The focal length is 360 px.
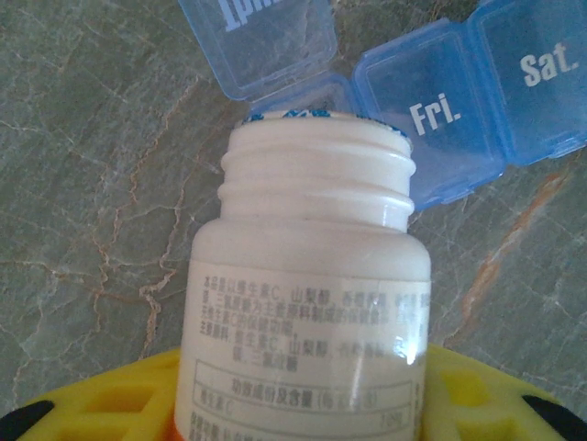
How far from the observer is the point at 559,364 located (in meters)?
0.12

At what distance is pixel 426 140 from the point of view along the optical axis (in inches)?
3.36

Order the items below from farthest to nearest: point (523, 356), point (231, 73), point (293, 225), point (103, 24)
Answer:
point (523, 356)
point (103, 24)
point (231, 73)
point (293, 225)

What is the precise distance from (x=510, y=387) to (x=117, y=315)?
10.9 centimetres

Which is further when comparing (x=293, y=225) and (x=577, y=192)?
(x=577, y=192)

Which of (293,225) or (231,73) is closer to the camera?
(293,225)

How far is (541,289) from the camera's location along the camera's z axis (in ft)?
0.39

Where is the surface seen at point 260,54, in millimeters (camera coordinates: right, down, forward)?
(-6, -37, 80)

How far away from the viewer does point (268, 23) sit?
7.8 cm

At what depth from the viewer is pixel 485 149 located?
0.09m

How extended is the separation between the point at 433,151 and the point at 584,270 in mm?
76

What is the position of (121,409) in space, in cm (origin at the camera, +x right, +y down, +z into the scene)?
(-3.2, 3.6, 6.9)

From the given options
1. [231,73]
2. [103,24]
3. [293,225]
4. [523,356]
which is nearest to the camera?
[293,225]

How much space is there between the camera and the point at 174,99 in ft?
0.35

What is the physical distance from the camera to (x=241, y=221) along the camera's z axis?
6.2cm

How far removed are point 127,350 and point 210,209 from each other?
0.06m

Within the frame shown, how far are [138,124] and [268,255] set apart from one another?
7.3 cm

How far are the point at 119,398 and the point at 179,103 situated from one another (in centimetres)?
7.8

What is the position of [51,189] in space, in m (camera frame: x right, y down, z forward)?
(-0.073, -0.010, 0.110)

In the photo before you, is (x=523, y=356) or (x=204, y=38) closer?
(x=204, y=38)

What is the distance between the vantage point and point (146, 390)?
2.70 inches

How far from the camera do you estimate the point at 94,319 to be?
0.385ft

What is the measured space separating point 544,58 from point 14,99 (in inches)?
5.56
